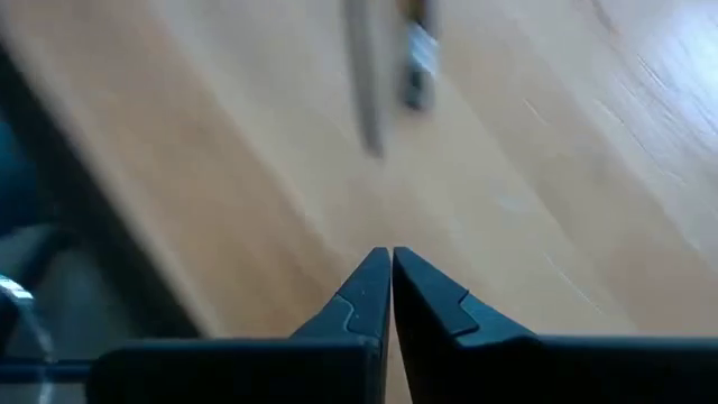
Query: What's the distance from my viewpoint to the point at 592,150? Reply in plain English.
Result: The point at 592,150 sits 16.3 centimeters from the camera.
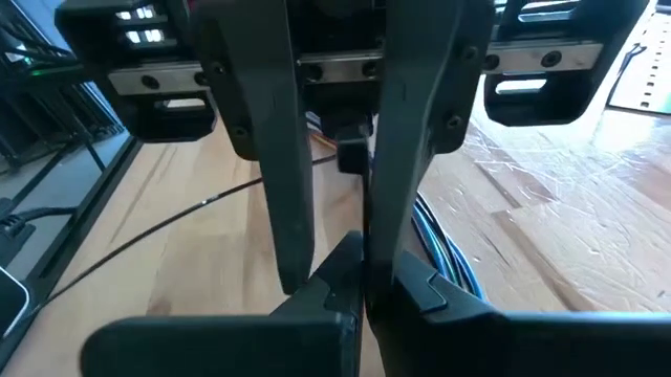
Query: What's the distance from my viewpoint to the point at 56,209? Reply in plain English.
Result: The point at 56,209 sits 20.8 centimeters from the camera.
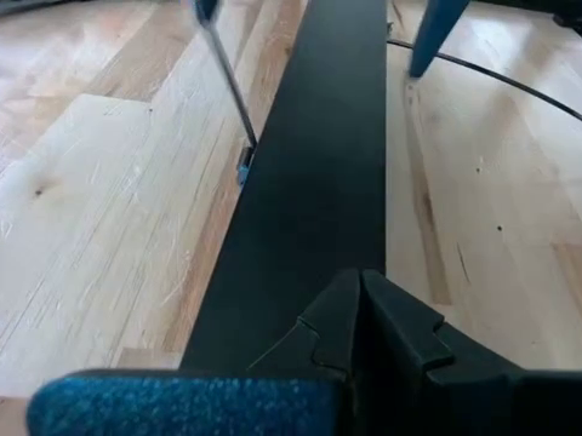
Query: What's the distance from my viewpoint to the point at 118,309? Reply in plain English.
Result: The point at 118,309 sits 17.9 centimeters from the camera.
